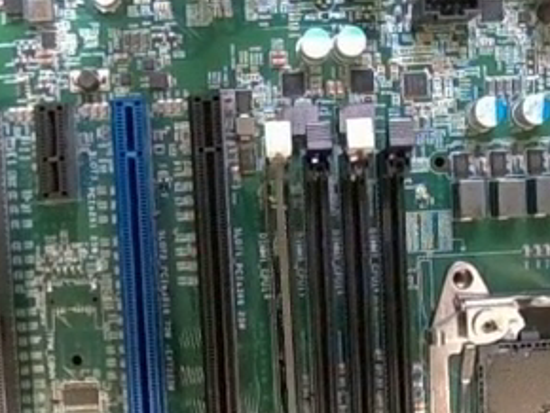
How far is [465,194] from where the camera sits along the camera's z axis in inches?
8.05

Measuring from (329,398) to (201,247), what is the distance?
55 mm

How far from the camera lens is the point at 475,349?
208 millimetres

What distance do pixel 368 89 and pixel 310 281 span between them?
0.055m

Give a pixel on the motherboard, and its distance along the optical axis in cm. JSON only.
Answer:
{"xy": [69, 296], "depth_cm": 20.4}

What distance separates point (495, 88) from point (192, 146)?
85 mm

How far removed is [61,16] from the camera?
206 millimetres

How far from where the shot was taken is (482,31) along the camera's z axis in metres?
0.211

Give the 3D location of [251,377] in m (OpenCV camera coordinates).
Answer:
(-0.007, 0.048, 0.206)

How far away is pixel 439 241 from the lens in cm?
20.9

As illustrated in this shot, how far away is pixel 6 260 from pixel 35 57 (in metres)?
0.057

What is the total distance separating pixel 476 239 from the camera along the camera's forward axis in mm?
210

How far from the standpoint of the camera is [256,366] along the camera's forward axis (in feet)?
0.675

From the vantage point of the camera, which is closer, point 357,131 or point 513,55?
point 357,131

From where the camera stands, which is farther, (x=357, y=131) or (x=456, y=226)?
(x=456, y=226)

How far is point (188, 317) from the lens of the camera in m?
0.207

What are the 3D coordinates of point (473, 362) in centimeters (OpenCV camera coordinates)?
(5.5, 4.4, 20.8)
